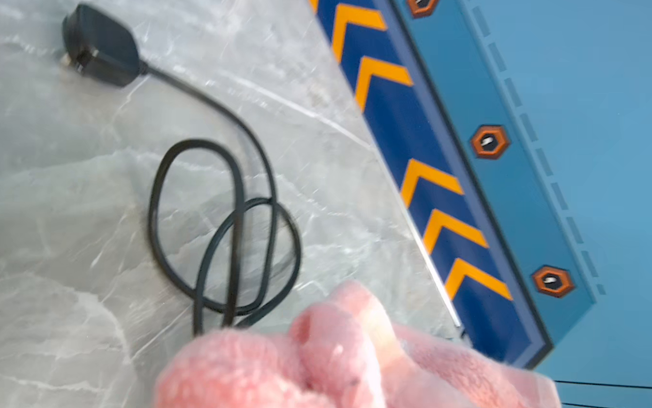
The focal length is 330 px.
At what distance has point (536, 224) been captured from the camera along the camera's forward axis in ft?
1.543

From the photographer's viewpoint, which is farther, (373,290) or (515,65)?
(515,65)

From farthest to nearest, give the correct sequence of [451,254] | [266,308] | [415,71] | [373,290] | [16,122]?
1. [451,254]
2. [415,71]
3. [373,290]
4. [266,308]
5. [16,122]

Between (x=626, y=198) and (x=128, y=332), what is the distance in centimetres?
52.0

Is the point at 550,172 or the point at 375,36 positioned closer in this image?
the point at 550,172

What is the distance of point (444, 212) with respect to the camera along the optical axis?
1.766ft

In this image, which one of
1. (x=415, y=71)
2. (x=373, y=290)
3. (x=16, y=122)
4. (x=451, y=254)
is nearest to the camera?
(x=16, y=122)

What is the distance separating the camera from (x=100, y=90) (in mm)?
233

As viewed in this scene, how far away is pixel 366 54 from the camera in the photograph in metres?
0.528

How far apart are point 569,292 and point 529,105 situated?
24.1 centimetres

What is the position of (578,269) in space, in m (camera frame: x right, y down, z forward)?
(0.322, 0.082, 0.460)

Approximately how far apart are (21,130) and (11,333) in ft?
0.388

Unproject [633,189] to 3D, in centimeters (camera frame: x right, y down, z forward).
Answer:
(33.7, -1.3, 40.6)

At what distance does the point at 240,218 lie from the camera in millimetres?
284

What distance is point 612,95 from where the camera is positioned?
0.393 m

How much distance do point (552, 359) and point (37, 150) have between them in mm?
662

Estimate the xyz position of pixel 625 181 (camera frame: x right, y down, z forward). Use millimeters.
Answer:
(329, -21, 408)

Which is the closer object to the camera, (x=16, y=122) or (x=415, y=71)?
(x=16, y=122)

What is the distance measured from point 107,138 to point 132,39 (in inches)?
2.81

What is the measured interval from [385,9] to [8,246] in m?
0.504

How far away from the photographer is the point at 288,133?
0.363 meters

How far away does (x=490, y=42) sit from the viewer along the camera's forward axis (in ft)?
1.436

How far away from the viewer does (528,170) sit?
17.99 inches
